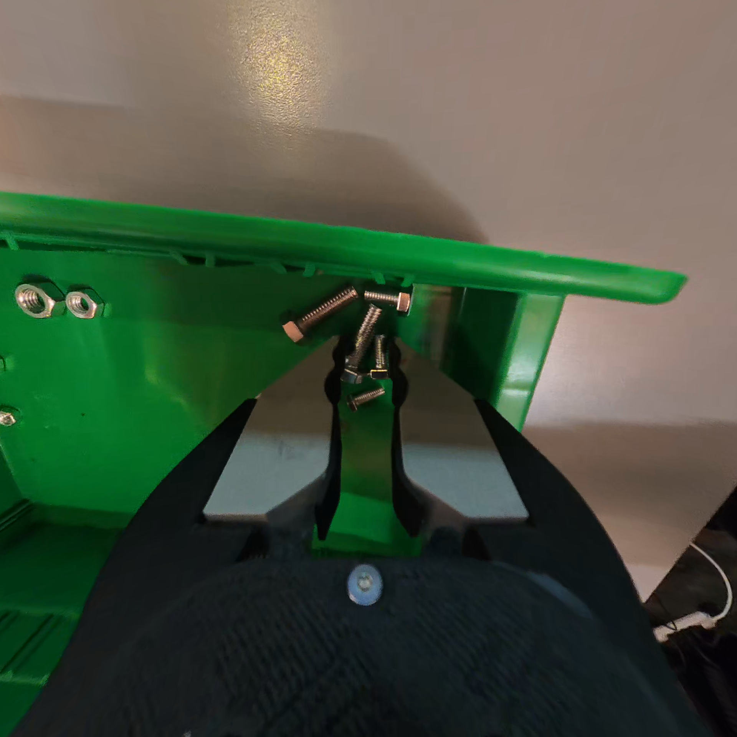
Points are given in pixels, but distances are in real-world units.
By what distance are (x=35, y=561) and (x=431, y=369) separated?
0.875 ft

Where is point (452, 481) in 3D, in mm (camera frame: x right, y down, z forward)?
(19, 26, 71)

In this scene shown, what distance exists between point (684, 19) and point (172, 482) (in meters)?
0.22

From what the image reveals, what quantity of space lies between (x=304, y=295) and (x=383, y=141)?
0.07 meters

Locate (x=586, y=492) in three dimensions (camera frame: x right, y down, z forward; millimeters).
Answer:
(133, 76, 189)

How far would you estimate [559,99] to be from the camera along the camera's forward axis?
11.8 centimetres

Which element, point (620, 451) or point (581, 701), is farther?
point (620, 451)

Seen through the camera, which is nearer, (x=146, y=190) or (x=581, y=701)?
(x=581, y=701)

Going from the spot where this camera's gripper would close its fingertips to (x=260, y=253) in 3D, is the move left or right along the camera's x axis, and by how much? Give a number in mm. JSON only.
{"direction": "left", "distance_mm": 18}

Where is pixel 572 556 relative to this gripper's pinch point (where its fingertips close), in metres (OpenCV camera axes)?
(0.038, 0.049, -0.096)

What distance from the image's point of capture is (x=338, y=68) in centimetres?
11.7

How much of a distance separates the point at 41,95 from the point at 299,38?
0.351ft

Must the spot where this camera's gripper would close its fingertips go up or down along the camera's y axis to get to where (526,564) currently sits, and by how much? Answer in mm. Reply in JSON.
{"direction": "down", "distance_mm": 50}

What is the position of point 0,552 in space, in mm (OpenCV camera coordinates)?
(-228, 114, 191)

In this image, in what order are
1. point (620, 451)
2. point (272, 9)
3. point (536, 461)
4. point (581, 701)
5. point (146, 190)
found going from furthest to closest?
point (620, 451) > point (146, 190) > point (272, 9) > point (536, 461) > point (581, 701)

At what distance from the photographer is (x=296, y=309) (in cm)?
15.0

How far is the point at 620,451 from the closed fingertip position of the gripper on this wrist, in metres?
0.16

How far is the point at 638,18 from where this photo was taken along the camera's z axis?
108 millimetres

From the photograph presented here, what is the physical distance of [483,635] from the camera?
0.04 meters

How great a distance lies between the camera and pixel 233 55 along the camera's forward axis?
0.385 ft

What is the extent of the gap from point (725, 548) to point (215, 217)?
79.58 inches

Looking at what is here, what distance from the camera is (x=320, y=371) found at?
107 mm

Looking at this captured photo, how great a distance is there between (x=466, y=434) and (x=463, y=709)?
53 millimetres

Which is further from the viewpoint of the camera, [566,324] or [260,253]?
[566,324]

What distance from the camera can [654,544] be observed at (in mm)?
201

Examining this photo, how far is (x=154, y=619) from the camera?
0.152ft

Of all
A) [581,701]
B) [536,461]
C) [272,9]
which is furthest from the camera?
[272,9]
